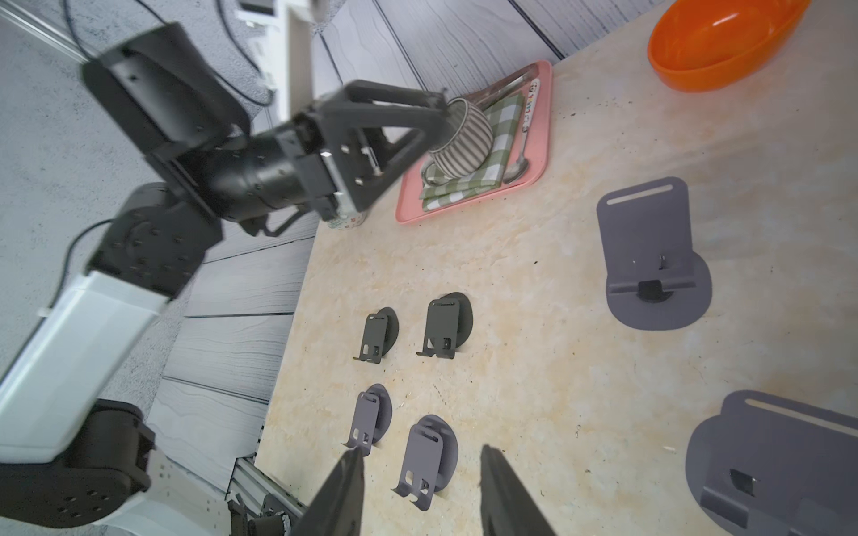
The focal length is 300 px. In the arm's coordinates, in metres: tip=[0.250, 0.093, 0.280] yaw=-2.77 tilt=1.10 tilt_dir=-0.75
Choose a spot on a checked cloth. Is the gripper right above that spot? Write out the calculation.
Checked cloth: at (464, 192)
Where the gripper would land: (615, 452)
Offset right in the image ~ -0.128 m
Offset up in the image ~ 0.354 m
Image right, in the arm's axes = (cos(yaw), sin(yaw)) = (cos(-2.77), sin(-2.77)) = (-0.932, -0.363)
Image up, in the arm's axes = (-sin(yaw), cos(yaw)) = (0.363, -0.932)
Move = offset right * image right + offset up * image up = -0.128 * (-0.932, -0.363) + 0.354 * (0.363, -0.932) = (0.248, -0.283) m
New position = tip + move = (0.250, 0.093) + (0.248, -0.283) = (0.498, -0.190) m
Length of the move = sqrt(0.248**2 + (-0.283)**2) = 0.376 m
Lined up (within 0.02 m)? 0.376 >= 0.02, so no
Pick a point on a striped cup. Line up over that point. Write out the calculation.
Striped cup: at (464, 139)
Where the gripper would land: (615, 452)
Offset right in the image ~ -0.084 m
Offset up in the image ~ 0.378 m
Image right, in the arm's axes = (cos(yaw), sin(yaw)) = (cos(-2.77), sin(-2.77)) = (-0.932, -0.363)
Image up, in the arm's axes = (-sin(yaw), cos(yaw)) = (0.363, -0.932)
Move = offset right * image right + offset up * image up = -0.084 * (-0.932, -0.363) + 0.378 * (0.363, -0.932) = (0.216, -0.322) m
New position = tip + move = (0.250, 0.093) + (0.216, -0.322) = (0.466, -0.229) m
Length of the move = sqrt(0.216**2 + (-0.322)**2) = 0.388 m
Lined up before the move (within 0.02 m)? 0.388 >= 0.02, so no
